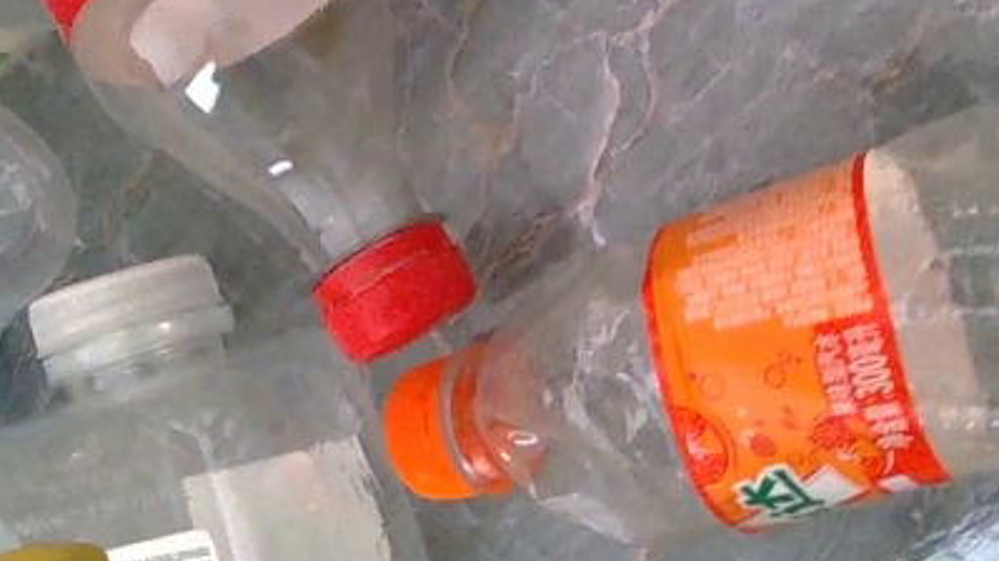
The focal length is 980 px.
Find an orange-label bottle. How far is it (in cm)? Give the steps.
Position in the image: (784, 389)
Opposite edges: (741, 197), (824, 507)
Apparent size = sqrt((824 - 741)^2 + (507 - 197)^2) = 321 px
Physical size ≈ 5.3 cm
Depth = focal length * physical size / apparent size = 980 * 5.3 / 321 = 16.2 cm
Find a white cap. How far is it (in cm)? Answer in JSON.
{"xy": [151, 294], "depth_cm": 21.2}
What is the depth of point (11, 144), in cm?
22.7
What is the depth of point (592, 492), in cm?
17.8
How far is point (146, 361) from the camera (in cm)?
20.7
